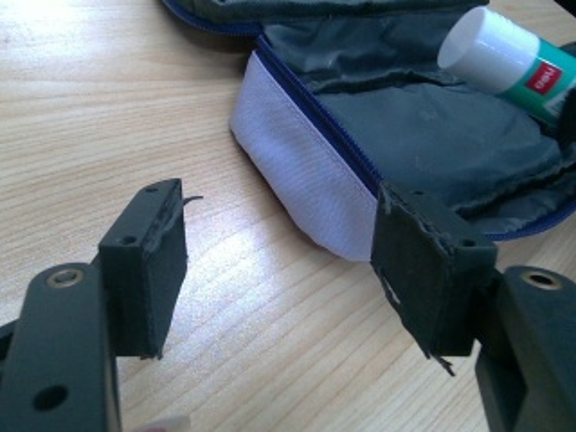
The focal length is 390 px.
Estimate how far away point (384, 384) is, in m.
0.14
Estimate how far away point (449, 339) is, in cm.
8.1
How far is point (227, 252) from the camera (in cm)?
15.4
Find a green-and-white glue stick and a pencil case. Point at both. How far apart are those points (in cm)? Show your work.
Green-and-white glue stick: at (495, 54), depth ~ 14.7 cm
Pencil case: at (351, 116), depth ~ 20.8 cm
Gap in the image plane ~ 4.1 cm
Depth gap = 20.8 - 14.7 = 6.1 cm
Distance = sqrt(gap in the image plane**2 + depth gap**2) = sqrt(4.1**2 + 6.1**2) = 7.3 cm
